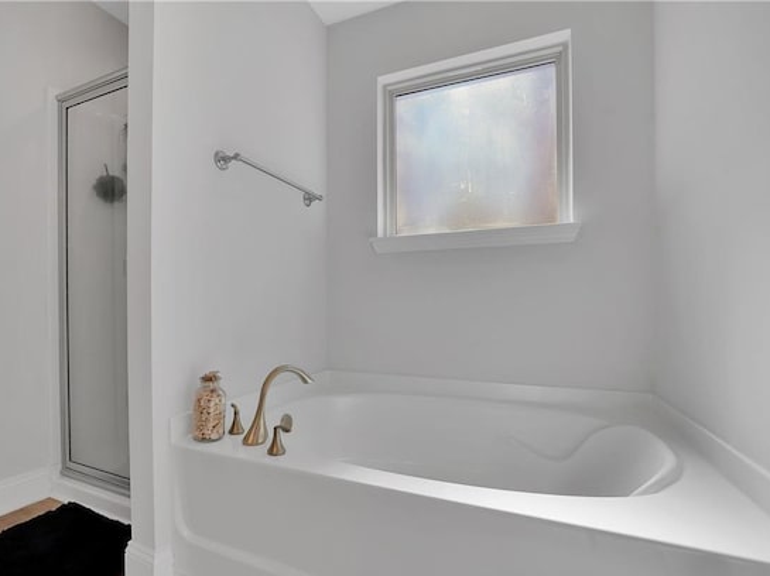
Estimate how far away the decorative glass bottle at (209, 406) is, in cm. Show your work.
Edge pixels: (211, 371), (207, 442)
Actual size ≈ 23.5 cm
Size in the image = √((211 − 207)² + (442 − 371)²) = 71 px
Focal length ≈ 420 px
Distance from the camera = focal length × actual size / size in the image = 420 × 23.5 / 71 = 139.0 cm
